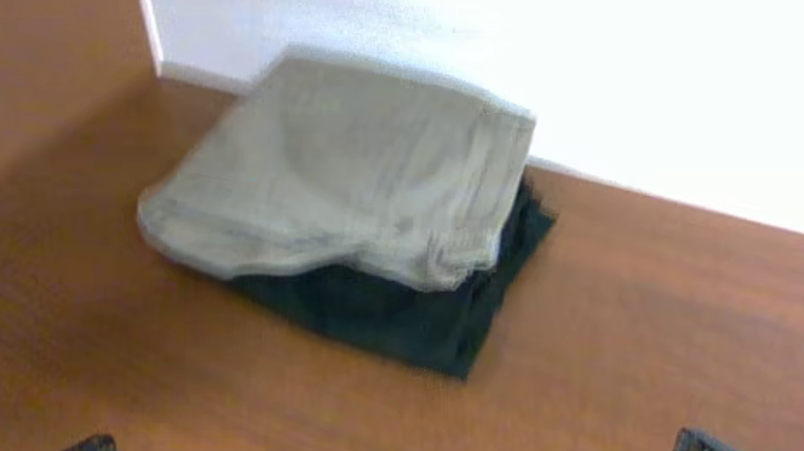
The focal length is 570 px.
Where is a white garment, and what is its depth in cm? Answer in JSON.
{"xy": [355, 169], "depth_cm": 49.9}
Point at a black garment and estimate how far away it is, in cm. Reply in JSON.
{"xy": [424, 328], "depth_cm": 42.0}
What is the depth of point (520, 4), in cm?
53.7
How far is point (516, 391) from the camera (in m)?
0.422
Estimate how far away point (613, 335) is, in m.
0.464
